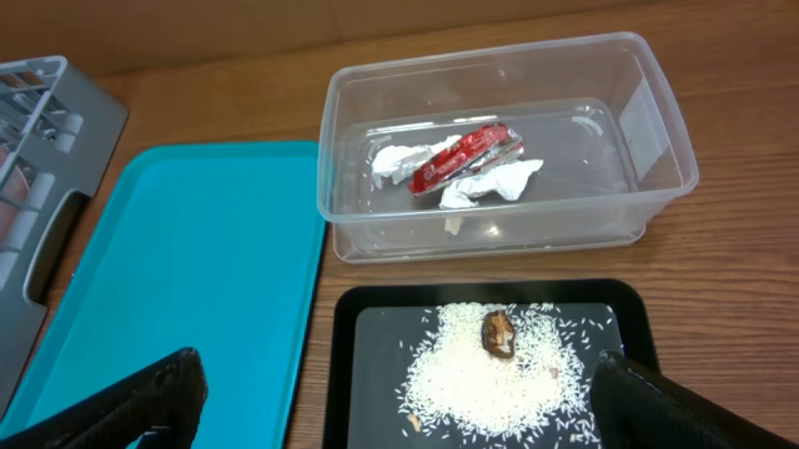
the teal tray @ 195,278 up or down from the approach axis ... down
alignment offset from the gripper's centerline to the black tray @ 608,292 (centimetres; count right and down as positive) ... [19.1, 13.7]
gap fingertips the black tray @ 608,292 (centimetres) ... 33.3
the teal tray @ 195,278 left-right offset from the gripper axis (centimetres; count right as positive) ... -23.3
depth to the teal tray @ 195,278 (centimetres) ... 46.4
